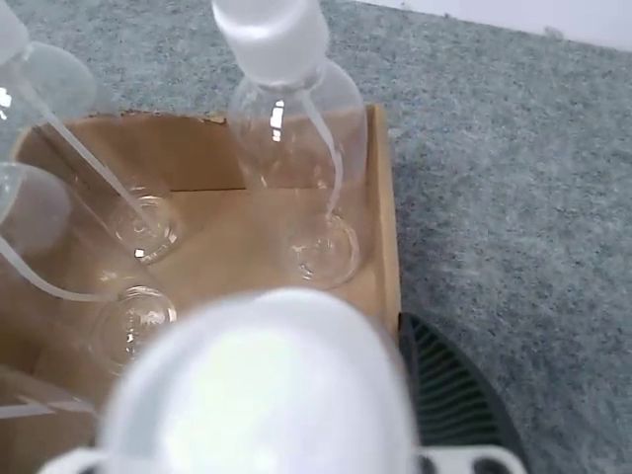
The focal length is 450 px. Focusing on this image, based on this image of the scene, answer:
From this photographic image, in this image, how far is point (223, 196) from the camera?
0.784 ft

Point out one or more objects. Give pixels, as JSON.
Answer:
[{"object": "capped bottle", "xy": [256, 384]}]

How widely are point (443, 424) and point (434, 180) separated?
19.0 cm

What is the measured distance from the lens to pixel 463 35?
320 mm

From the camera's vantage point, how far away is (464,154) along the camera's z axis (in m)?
0.268

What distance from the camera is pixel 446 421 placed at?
0.300 feet

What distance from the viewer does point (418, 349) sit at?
111mm

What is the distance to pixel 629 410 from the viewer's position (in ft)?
0.633

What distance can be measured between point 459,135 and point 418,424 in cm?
22.0

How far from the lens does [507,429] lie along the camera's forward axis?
0.289 ft

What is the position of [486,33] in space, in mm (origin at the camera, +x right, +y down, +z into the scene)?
(123, -143, 318)

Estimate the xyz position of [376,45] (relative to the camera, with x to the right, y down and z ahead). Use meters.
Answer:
(0.046, -0.135, 0.322)

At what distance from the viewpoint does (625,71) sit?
292mm
